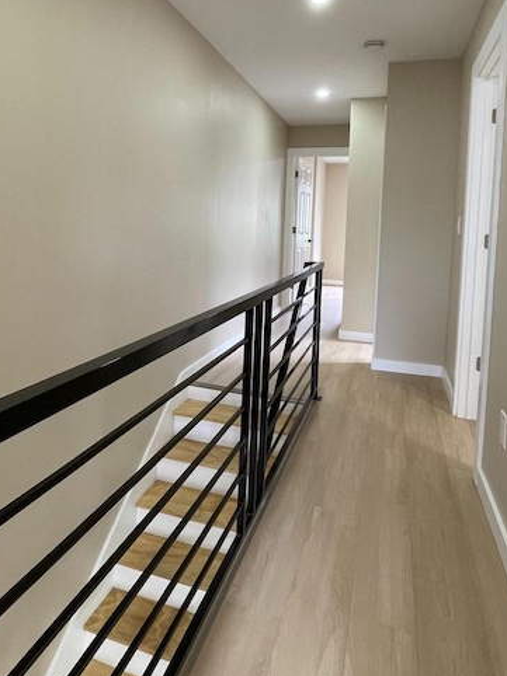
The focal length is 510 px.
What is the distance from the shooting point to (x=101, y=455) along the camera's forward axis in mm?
2588

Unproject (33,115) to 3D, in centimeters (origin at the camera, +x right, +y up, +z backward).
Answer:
(-82, 83, -174)

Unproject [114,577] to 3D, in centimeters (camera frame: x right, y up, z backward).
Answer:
(-77, -126, -300)

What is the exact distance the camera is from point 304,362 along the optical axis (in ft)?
15.2

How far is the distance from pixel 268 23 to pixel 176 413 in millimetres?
2609

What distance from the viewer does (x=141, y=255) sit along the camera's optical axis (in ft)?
8.89

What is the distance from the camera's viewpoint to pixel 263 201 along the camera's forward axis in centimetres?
524

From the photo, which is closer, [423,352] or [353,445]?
[353,445]

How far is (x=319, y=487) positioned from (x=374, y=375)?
1.93 metres

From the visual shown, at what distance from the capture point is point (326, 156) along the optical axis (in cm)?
633

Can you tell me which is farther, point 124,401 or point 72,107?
point 124,401

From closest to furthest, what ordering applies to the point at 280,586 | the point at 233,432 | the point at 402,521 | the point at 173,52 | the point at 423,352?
1. the point at 280,586
2. the point at 402,521
3. the point at 173,52
4. the point at 233,432
5. the point at 423,352

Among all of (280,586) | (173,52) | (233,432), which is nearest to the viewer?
(280,586)

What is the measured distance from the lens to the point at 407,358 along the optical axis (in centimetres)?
434

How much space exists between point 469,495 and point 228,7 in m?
2.86

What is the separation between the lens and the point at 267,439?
225 cm

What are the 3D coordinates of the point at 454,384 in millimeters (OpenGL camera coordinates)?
(1250, -255, -3467)

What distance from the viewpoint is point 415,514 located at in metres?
2.36

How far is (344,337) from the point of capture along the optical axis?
18.0 feet

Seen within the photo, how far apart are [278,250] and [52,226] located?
437cm

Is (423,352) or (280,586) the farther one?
(423,352)

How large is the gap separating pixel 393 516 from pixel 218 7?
2817 mm

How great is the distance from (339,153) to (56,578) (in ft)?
17.5
